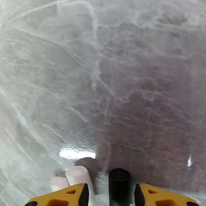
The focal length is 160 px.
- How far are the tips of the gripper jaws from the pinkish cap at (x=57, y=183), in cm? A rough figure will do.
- Looks like 5 cm.
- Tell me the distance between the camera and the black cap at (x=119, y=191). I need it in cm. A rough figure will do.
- Estimated at 9 cm.
